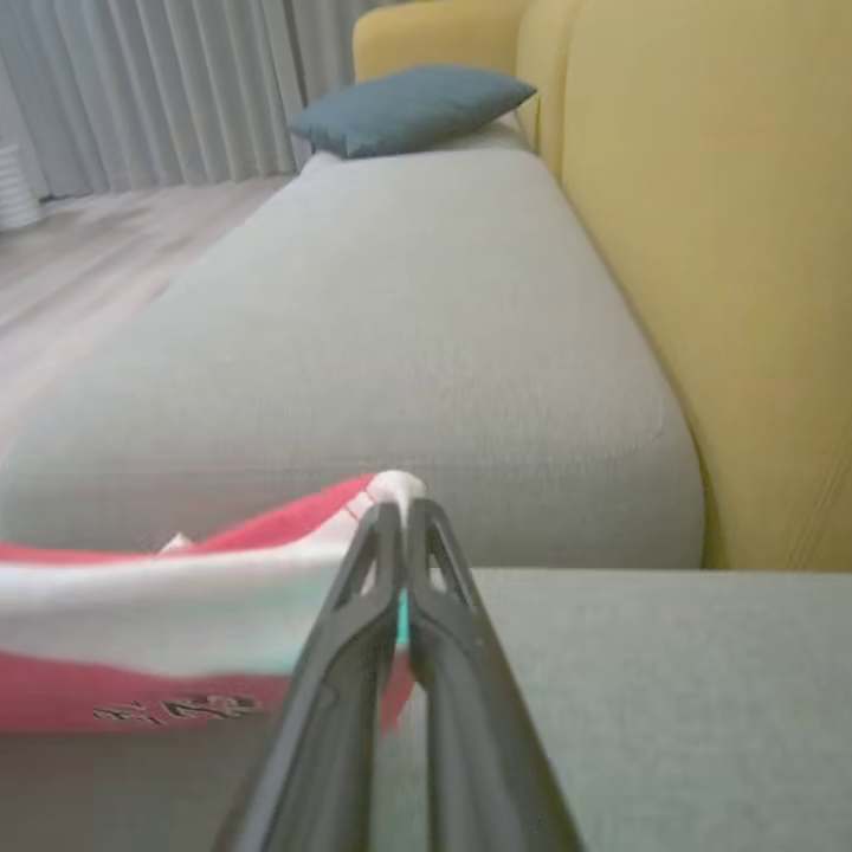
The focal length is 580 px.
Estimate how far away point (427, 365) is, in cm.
44.7
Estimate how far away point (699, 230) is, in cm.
44.3
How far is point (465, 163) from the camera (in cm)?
108.9
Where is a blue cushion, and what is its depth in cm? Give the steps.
Pixel: (388, 116)
Endpoints: (307, 140), (516, 79)
Size in pixels = √((516 - 307)² + (140 - 79)²) = 218 px
Physical size ≈ 50.9 cm
Depth = focal length · physical size / size in pixels = 580 · 50.9 / 218 = 135.4 cm
